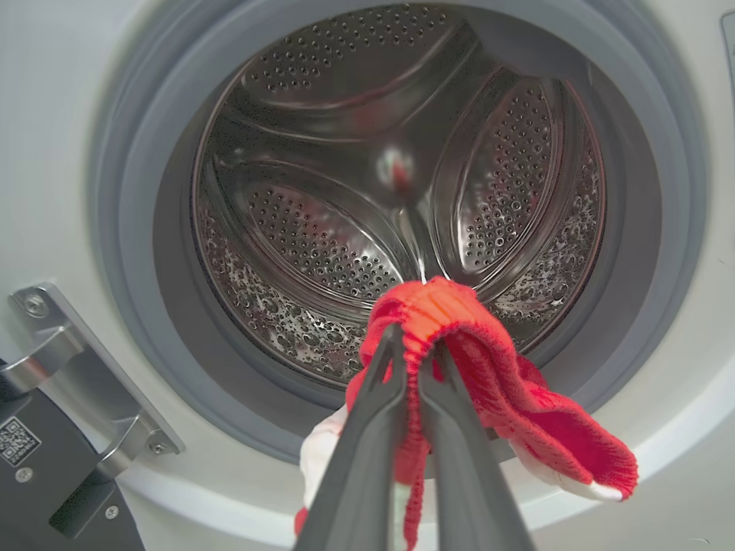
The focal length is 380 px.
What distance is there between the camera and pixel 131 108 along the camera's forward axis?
16.0cm

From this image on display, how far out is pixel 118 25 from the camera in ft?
0.47

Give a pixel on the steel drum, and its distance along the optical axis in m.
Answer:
(346, 229), 0.514 m

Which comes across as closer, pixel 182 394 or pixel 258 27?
pixel 258 27

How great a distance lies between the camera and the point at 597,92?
0.16 metres

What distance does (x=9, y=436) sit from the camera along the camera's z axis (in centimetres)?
17.9

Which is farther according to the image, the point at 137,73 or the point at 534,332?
the point at 534,332

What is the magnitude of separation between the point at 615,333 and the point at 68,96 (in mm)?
306

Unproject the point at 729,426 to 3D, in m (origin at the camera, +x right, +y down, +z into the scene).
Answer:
(0.251, 0.106, 0.229)

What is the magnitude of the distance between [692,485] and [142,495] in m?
0.41

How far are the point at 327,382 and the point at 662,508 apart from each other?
11.80 inches

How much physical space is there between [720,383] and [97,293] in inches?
15.11

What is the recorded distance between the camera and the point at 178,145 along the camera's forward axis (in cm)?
17.0

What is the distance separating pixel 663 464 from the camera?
251mm

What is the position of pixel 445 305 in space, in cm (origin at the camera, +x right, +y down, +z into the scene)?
(2.0, 0.8, 9.3)

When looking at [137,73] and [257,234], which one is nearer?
[137,73]

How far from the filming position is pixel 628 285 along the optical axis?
21.1 centimetres

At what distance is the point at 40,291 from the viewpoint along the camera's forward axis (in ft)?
0.66
